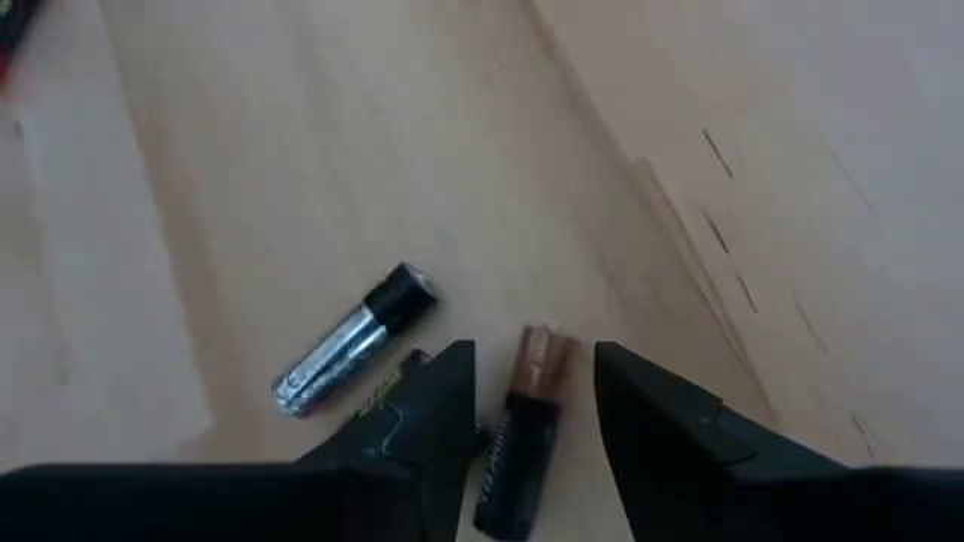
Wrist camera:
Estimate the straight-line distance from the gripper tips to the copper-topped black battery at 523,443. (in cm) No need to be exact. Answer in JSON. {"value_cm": 2}
